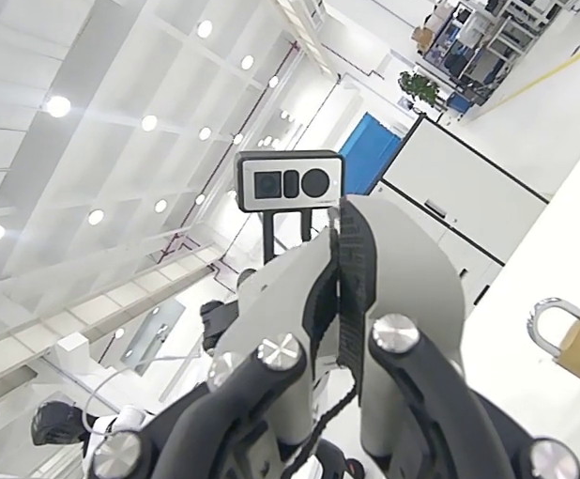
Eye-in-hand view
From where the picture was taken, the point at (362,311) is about 11cm away.
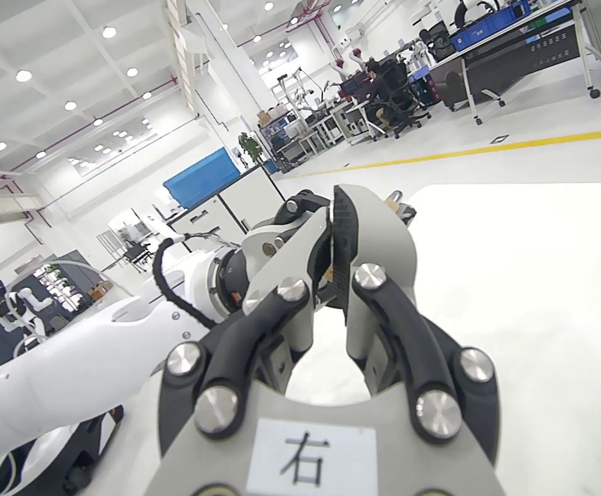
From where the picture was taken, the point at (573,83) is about 214cm away.
